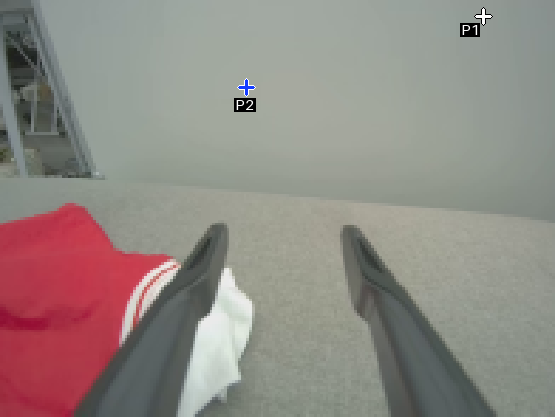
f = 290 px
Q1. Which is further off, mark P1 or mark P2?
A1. mark P2

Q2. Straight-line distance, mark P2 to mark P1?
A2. about 41.1 cm

